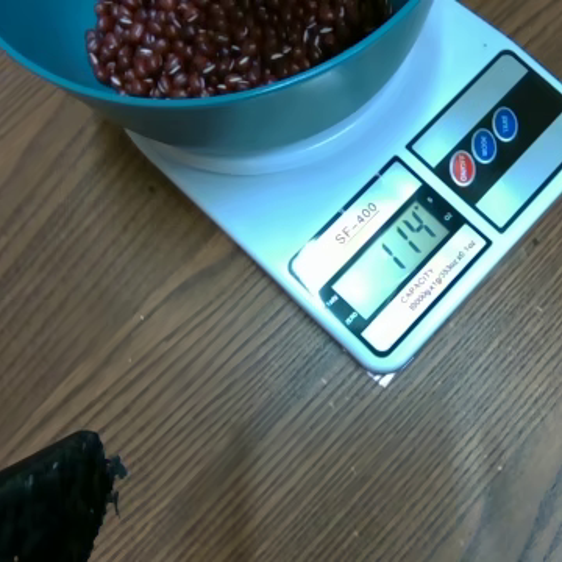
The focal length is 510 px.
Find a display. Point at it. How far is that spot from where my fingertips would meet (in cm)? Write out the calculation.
Where the fingertips would meet: pixel (352, 462), depth ≈ 9.5 cm
Display: pixel (395, 252), depth ≈ 21.2 cm
Forward = object depth − fingertip depth = 21.2 − 9.5 = 11.7 cm
Right of the fingertips ≈ 1.7 cm
Down from the fingertips ≈ -4.7 cm
Total distance = √(forward² + right² + down²) = √(11.7² + 1.7² + (-4.7)²) = 12.7 cm
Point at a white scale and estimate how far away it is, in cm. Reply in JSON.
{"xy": [378, 213], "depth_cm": 21.4}
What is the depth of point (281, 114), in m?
0.156
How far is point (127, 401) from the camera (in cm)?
21.9
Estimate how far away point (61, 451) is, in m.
0.083
